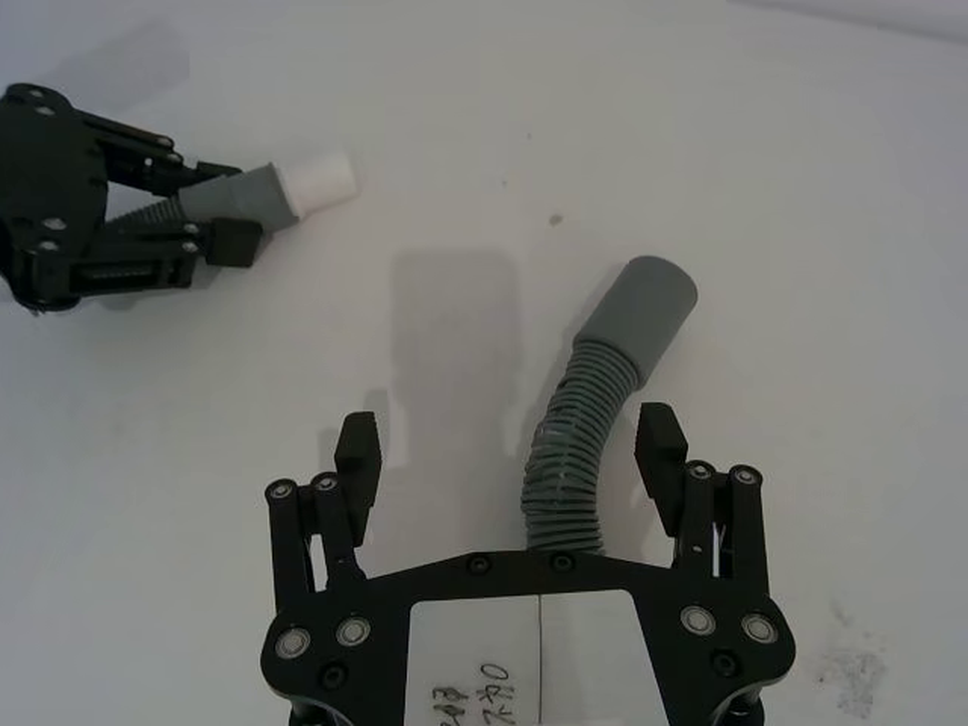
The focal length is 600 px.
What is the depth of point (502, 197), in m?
0.252
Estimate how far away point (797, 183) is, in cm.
24.2
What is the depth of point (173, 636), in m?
0.182
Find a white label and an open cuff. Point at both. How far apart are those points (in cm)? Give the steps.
White label: pixel (530, 666), depth ≈ 9.9 cm
Open cuff: pixel (646, 307), depth ≈ 18.5 cm
Difference across the image ≈ 8.0 cm
Depth difference = 18.5 − 9.9 = 8.6 cm
Total distance = √(difference across the image² + depth difference²) = √(8.0² + 8.6²) = 11.7 cm
